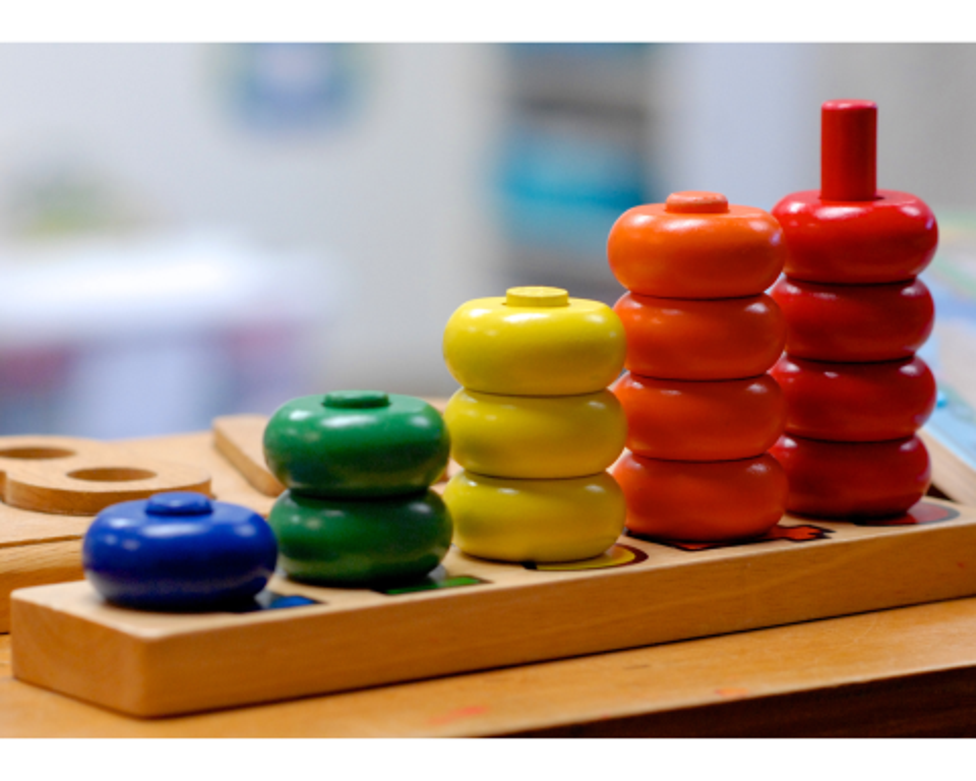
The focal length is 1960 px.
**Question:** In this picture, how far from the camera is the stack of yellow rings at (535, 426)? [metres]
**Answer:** In this image, the depth of the stack of yellow rings at (535, 426) is roughly 0.394m.

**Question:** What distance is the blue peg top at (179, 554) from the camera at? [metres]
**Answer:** In camera coordinates, the blue peg top at (179, 554) has a depth of 0.357m.

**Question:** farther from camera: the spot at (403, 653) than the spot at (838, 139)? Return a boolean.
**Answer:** false

